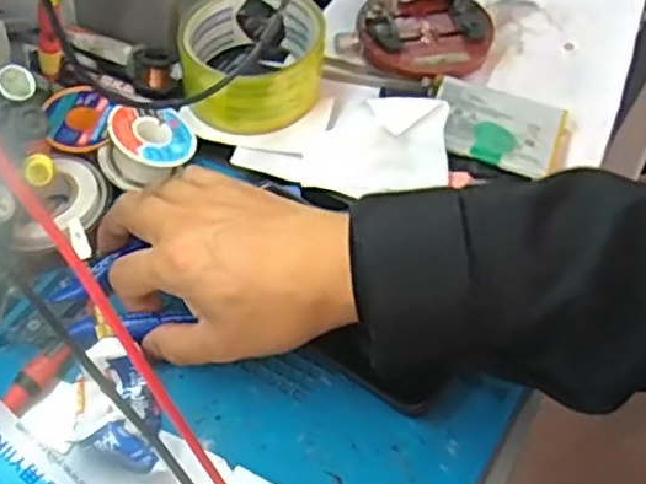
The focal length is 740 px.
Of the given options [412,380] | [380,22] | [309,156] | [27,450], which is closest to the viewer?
[27,450]

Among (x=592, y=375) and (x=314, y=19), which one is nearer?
(x=592, y=375)

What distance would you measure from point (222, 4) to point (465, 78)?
16.4 cm

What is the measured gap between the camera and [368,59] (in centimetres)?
51.9

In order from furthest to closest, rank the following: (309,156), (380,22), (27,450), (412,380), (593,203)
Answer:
(380,22) > (309,156) > (412,380) > (593,203) > (27,450)

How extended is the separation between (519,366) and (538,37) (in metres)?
0.284

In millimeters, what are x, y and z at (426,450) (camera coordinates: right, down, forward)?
(52, 109, 391)

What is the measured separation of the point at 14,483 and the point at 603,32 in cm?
47.9

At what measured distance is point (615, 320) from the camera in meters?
0.334

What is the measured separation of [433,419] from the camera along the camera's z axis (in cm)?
40.4

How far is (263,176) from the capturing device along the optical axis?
47.3 centimetres

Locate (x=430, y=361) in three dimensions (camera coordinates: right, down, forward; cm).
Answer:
(4.7, 5.7, 35.5)

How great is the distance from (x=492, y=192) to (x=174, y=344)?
0.166 meters

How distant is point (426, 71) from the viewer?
51.0 centimetres

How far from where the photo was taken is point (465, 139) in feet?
1.554

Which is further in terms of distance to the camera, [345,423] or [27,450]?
[345,423]

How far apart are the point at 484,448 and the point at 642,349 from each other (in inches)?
3.97

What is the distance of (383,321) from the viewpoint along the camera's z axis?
1.093ft

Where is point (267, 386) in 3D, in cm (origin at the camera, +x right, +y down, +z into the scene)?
(-3.1, 8.0, 40.1)

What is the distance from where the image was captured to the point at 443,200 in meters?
0.343

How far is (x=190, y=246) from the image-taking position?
0.351 metres

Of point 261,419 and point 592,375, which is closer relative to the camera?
point 592,375

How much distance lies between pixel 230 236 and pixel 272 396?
10.1 cm
